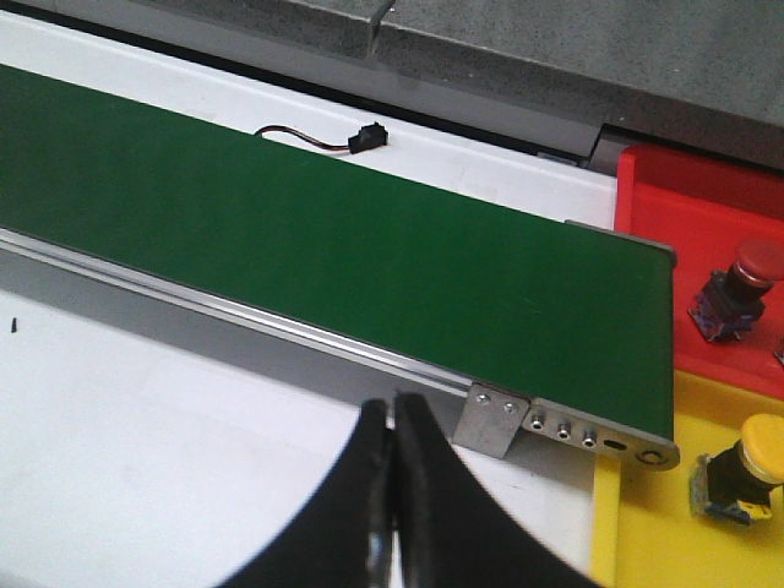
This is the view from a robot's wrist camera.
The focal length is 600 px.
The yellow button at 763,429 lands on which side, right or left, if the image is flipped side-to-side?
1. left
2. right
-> 1
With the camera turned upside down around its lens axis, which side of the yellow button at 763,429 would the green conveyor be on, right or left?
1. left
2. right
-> 2
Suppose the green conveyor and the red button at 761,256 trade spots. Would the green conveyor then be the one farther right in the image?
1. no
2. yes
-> 2
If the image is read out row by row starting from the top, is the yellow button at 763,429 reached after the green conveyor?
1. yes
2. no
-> 1
